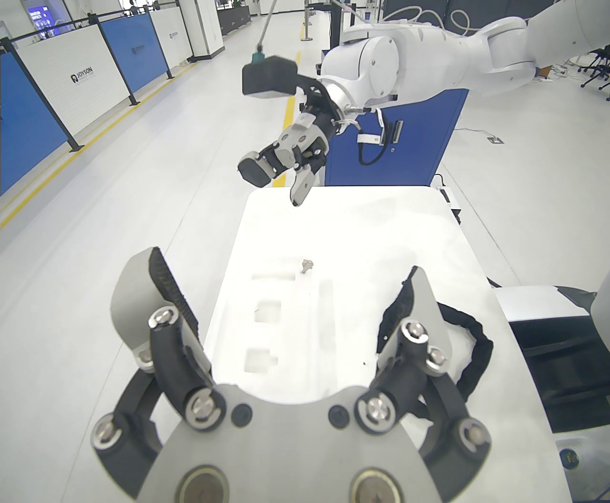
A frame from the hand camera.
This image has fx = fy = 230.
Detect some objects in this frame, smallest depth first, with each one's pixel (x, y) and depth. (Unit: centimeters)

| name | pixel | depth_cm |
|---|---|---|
| small metal part | [241, 415] | 6.2 |
| small metal part | [105, 435] | 6.3 |
| small metal part | [472, 434] | 6.3 |
| small metal part | [338, 416] | 6.3 |
| small metal part | [165, 316] | 8.0 |
| black fabric strap | [482, 350] | 37.9 |
| blue barrier panel | [428, 126] | 105.8 |
| white barrier panel | [76, 70] | 242.2 |
| blue barrier panel | [133, 40] | 321.3 |
| white barrier panel | [168, 23] | 397.7 |

